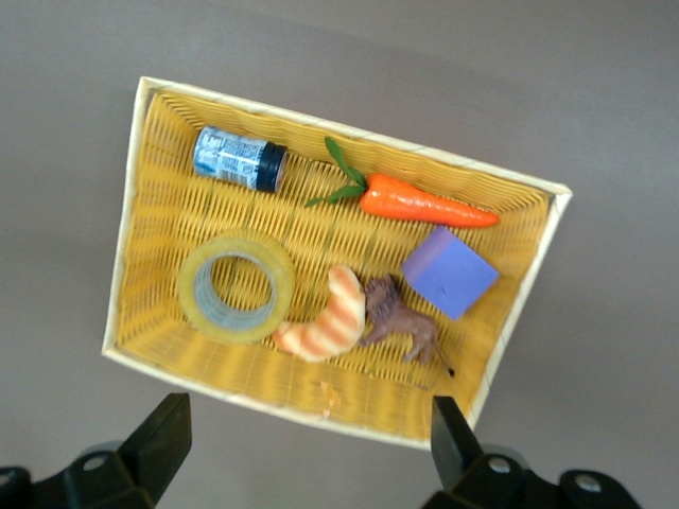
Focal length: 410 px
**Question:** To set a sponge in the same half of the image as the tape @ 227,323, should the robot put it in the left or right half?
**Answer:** Left

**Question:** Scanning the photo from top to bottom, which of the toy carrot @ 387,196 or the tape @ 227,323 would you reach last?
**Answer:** The tape

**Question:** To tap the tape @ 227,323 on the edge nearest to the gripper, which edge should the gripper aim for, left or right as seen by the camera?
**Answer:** Right

